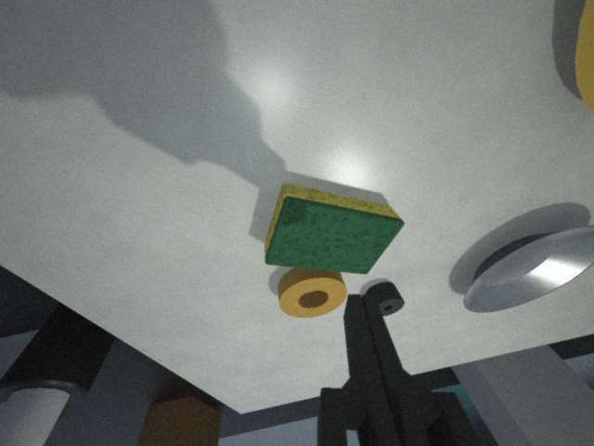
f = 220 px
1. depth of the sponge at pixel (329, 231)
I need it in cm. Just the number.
16.0
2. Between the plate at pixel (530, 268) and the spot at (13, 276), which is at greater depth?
spot at (13, 276)
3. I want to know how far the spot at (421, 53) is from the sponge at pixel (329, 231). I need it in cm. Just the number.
11.8
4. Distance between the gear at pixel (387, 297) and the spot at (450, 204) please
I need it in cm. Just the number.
11.6
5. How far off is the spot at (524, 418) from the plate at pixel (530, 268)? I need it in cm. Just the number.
194.8
